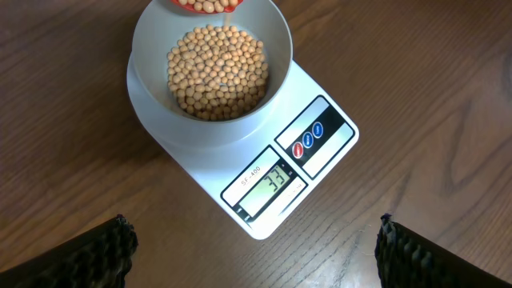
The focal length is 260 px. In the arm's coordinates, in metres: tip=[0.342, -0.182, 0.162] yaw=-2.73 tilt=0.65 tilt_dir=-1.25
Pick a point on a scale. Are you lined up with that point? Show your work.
Scale: pixel (258, 158)
Spot straight below the gripper: (245, 210)
Error right in the image ≈ 0.011 m
Error up in the image ≈ 0.049 m
Image right, in the arm's axes = (cos(yaw), sin(yaw)) = (cos(-2.73), sin(-2.73)) = (-0.916, -0.400)
Image up, in the arm's axes = (-sin(yaw), cos(yaw)) = (0.400, -0.916)
Move = error right × image right + error up × image up = 0.011 × (-0.916, -0.400) + 0.049 × (0.400, -0.916) = (0.010, -0.049) m
Goal = tip + move = (0.342, -0.182) + (0.010, -0.049) = (0.352, -0.231) m
Distance to move = √(0.010² + (-0.049)²) = 0.050 m
Lined up (within 0.02 m)? 0.050 ≥ 0.02, so no
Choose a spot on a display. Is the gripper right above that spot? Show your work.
Display: pixel (274, 180)
Spot straight below the gripper: (245, 210)
Error right in the image ≈ 0.028 m
Error up in the image ≈ 0.028 m
Image right, in the arm's axes = (cos(yaw), sin(yaw)) = (cos(-2.73), sin(-2.73)) = (-0.916, -0.400)
Image up, in the arm's axes = (-sin(yaw), cos(yaw)) = (0.400, -0.916)
Move = error right × image right + error up × image up = 0.028 × (-0.916, -0.400) + 0.028 × (0.400, -0.916) = (-0.014, -0.037) m
Goal = tip + move = (0.342, -0.182) + (-0.014, -0.037) = (0.328, -0.219) m
Distance to move = √((-0.014)² + (-0.037)²) = 0.040 m
Lined up (within 0.02 m)? 0.040 ≥ 0.02, so no
